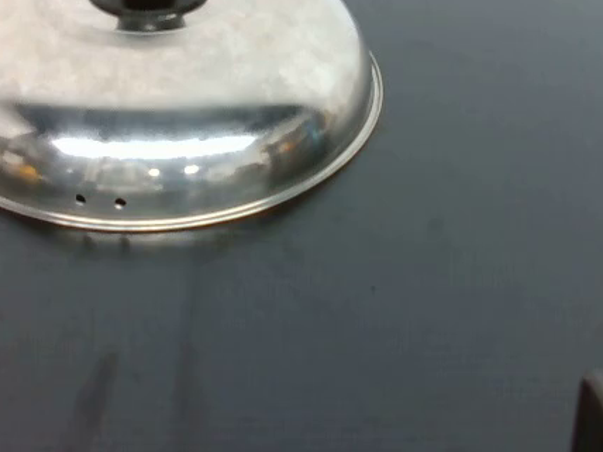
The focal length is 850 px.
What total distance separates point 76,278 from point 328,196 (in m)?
0.106

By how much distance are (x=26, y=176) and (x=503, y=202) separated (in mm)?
194

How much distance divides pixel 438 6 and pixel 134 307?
266mm

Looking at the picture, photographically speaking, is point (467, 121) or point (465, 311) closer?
point (465, 311)

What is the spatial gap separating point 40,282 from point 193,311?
0.191ft

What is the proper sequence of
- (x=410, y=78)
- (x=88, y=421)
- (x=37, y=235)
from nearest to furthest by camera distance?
(x=88, y=421), (x=37, y=235), (x=410, y=78)

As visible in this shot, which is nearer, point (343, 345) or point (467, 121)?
point (343, 345)

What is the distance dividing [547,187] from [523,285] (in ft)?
0.200

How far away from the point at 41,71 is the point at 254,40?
0.090m

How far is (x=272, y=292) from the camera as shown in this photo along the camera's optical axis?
1.029 feet

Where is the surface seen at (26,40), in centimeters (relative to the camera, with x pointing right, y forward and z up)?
(-11.6, 36.1, 7.9)

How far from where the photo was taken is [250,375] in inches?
11.24

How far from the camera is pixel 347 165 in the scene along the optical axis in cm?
36.9

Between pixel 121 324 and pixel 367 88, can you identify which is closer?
pixel 121 324

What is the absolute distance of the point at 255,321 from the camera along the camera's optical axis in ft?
0.993

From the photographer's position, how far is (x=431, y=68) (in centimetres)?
42.9

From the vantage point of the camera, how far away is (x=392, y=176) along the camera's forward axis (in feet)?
1.196

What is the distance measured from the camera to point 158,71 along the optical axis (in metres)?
0.349

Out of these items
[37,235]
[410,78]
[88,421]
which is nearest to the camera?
[88,421]

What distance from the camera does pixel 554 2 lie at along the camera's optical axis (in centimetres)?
48.5

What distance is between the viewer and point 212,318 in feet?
0.995

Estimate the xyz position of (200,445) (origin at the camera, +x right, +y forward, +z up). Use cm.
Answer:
(-3.1, 26.5, -6.7)

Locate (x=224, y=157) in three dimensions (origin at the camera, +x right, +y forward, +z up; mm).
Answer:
(-31, 340, 28)
